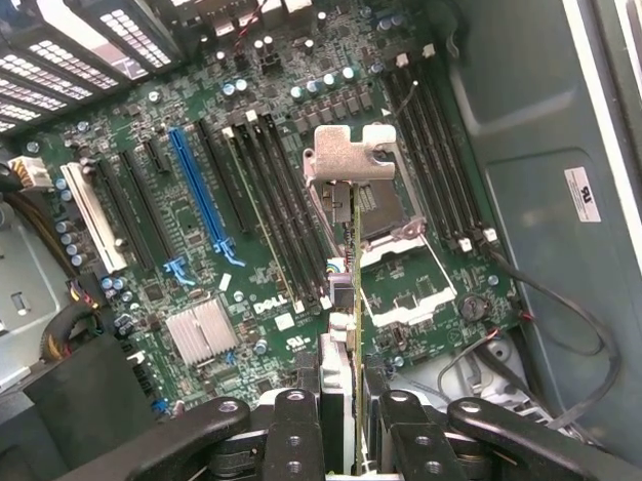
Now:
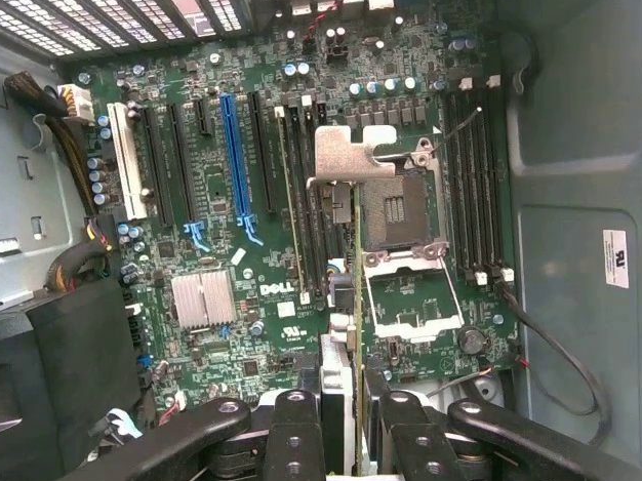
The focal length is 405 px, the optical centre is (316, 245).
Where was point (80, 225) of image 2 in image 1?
[64, 289]
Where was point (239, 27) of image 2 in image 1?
[168, 60]
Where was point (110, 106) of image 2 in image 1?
[63, 167]
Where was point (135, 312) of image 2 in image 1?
[139, 360]
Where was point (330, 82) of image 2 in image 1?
[271, 91]
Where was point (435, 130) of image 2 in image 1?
[384, 112]
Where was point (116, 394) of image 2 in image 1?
hidden
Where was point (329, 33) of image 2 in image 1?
[257, 44]
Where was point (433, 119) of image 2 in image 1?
[380, 102]
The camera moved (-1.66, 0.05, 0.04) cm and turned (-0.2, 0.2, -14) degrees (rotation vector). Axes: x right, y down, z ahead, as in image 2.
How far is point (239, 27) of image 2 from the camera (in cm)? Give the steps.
Same point in image 1: (168, 60)
Lens distortion: small
Without the rotation = (168, 60) rotated by (0.2, -0.2, 14) degrees = (216, 28)
Parallax in x = 216 − 239 = -23 px
Pixels from centre = 216 − 316 = -100 px
Depth = (focal length × move right − pixels from centre × move ahead) ÷ parallax = (405 × (-1.66) − (-100) × 0.04) ÷ (-23) = (-672.3 − (-4)) ÷ (-23) = -668.3 ÷ (-23) = 29.1 cm
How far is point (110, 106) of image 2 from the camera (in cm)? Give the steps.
Same point in image 1: (63, 167)
Lens distortion: small
Without the rotation = (63, 167) rotated by (0.2, -0.2, 14) degrees = (87, 106)
Parallax in x = 87 − 110 = -23 px
Pixels from centre = 87 − 316 = -229 px
Depth = (focal length × move right − pixels from centre × move ahead) ÷ parallax = (405 × (-1.66) − (-229) × 0.04) ÷ (-23) = (-672.3 − (-9.16)) ÷ (-23) = -663.14 ÷ (-23) = 28.8 cm
